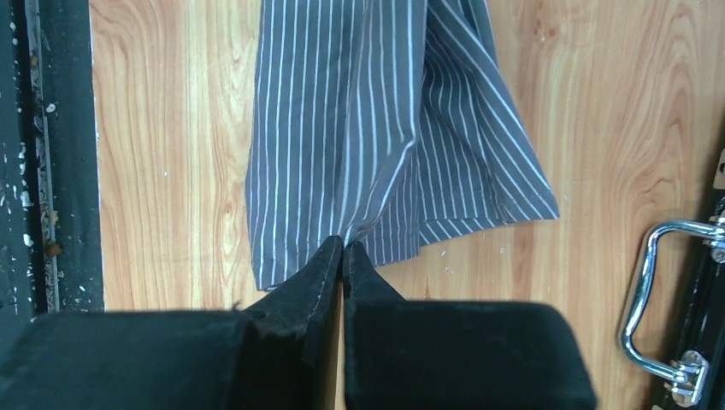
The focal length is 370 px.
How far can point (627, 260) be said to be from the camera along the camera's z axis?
0.26m

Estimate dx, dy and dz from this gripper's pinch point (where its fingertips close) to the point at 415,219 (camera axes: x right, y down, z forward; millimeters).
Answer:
(41, -7, 77)

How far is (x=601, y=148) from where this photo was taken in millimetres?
246

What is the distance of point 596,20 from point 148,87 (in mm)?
285

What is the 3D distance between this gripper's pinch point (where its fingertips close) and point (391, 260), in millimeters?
80

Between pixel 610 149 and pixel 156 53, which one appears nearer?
pixel 156 53

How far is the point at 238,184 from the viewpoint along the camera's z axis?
22.2 centimetres

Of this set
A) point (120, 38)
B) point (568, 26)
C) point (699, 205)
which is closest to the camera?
point (120, 38)

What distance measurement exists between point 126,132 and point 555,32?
0.27 m

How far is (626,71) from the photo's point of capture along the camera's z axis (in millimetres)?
244

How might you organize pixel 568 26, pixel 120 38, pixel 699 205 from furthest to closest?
pixel 699 205 → pixel 568 26 → pixel 120 38

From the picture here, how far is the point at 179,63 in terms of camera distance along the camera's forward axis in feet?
0.70

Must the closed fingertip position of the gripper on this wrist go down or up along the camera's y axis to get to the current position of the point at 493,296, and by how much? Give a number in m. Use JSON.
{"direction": "down", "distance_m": 0.045}

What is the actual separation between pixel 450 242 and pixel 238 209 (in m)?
0.14

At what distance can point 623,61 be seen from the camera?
243 mm

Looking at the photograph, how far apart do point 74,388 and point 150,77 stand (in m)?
0.22

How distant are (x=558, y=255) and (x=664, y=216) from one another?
0.08m

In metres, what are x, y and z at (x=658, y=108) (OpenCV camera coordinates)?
(0.205, -0.064, 0.248)

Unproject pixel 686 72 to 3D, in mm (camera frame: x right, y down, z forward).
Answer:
(224, -89, 248)

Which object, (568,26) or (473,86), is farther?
(568,26)

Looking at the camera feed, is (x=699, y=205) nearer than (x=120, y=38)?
No

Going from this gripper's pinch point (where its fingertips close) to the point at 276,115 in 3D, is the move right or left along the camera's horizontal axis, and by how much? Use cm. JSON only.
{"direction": "left", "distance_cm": 4.2}

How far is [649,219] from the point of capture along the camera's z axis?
0.26 metres

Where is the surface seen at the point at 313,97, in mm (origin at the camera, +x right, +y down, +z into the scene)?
(-27, -62, 216)

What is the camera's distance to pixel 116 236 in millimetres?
216

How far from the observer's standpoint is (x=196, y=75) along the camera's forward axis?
214 millimetres

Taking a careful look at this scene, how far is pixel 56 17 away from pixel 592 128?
34.4cm
